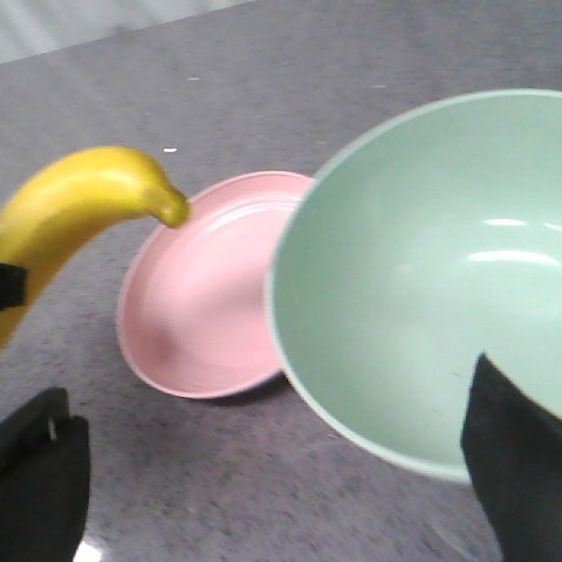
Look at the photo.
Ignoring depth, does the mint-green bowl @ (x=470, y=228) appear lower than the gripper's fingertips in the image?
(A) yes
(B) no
B
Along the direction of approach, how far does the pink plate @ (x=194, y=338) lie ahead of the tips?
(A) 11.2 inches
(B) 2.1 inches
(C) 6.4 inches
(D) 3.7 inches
A
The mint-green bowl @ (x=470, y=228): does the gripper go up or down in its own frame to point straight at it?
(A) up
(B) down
B
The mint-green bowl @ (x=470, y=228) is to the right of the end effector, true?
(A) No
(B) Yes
B
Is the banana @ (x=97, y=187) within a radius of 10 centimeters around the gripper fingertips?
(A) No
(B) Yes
A
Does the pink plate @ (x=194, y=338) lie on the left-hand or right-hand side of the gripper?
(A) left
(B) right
A
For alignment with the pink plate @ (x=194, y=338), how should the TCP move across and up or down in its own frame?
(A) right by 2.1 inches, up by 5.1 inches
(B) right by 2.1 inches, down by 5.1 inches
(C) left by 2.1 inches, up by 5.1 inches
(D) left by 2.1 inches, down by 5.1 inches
D
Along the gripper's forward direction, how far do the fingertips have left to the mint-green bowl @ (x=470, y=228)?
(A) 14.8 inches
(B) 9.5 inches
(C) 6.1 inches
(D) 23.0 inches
B
